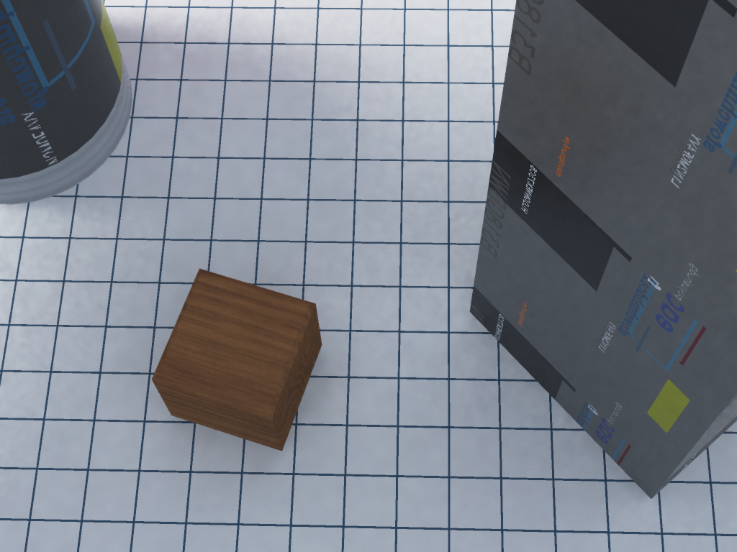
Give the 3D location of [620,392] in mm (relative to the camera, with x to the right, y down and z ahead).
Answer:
(59, 27, 280)

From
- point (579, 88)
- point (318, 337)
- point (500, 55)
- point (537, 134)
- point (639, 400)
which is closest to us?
point (579, 88)

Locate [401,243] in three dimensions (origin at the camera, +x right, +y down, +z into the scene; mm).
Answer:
(10, -9, 342)

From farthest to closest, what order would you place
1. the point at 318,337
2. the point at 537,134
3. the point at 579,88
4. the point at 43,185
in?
the point at 43,185
the point at 318,337
the point at 537,134
the point at 579,88

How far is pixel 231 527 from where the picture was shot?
1.015 feet

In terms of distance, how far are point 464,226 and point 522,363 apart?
0.148 ft

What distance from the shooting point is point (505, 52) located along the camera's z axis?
36.8 cm

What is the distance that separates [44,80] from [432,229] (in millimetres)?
114

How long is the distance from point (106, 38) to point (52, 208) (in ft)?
0.173

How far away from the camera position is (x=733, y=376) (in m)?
0.229

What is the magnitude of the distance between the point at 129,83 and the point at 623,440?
18.0cm

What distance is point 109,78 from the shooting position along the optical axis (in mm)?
337

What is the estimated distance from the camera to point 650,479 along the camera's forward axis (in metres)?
0.300

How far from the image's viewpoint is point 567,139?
0.223 metres

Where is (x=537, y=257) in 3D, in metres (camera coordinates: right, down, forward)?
(0.038, -0.004, 0.269)

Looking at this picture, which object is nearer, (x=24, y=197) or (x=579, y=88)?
(x=579, y=88)

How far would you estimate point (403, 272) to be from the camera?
13.31 inches

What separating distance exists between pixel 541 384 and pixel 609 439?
0.083ft

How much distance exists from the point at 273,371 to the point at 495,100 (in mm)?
119

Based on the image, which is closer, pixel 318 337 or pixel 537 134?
pixel 537 134

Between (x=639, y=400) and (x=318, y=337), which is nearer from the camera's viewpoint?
(x=639, y=400)

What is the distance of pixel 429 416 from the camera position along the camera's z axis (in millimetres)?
321

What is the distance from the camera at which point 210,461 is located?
317 mm
